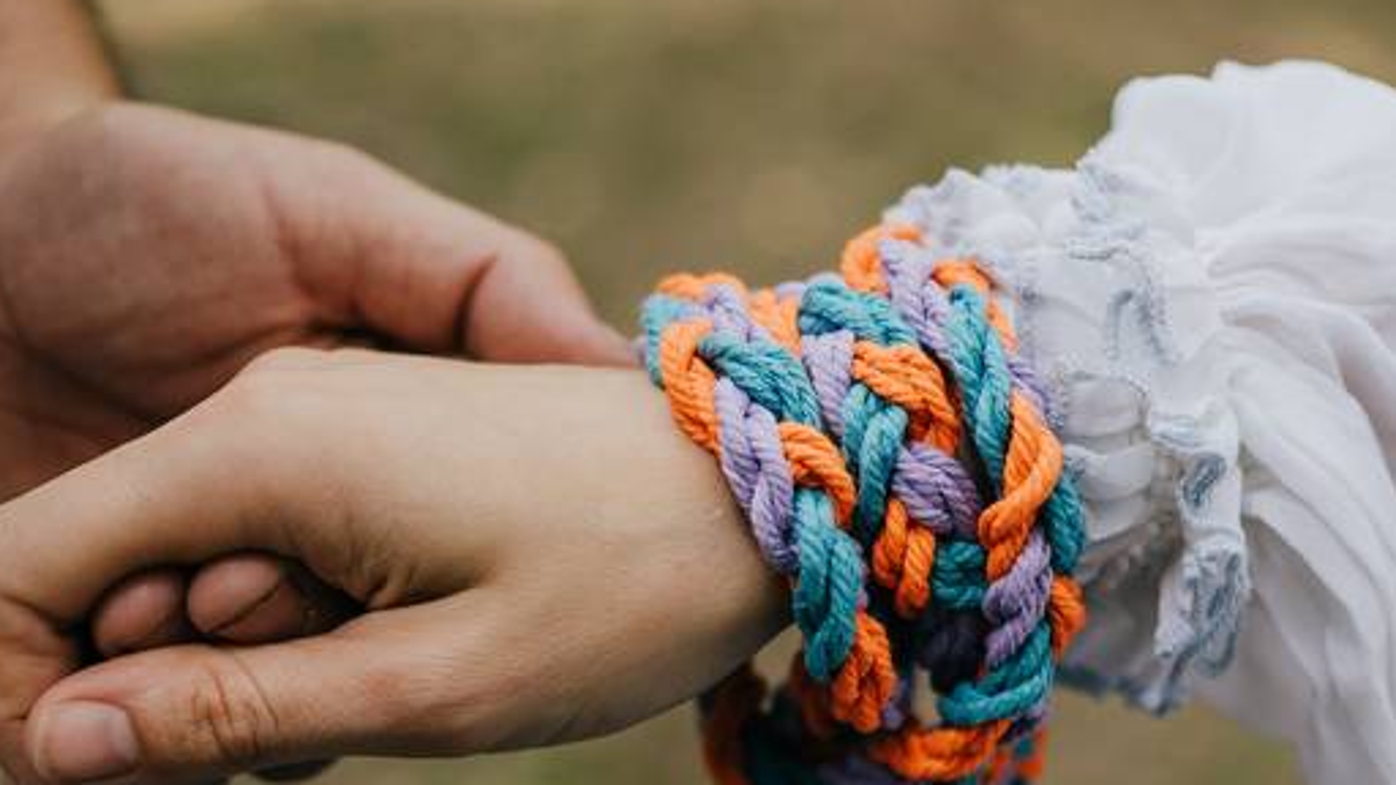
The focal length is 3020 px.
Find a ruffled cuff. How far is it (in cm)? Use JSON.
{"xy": [1119, 412], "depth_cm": 41.7}
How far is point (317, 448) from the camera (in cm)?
39.5
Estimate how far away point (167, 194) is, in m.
0.477
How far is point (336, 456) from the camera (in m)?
0.394
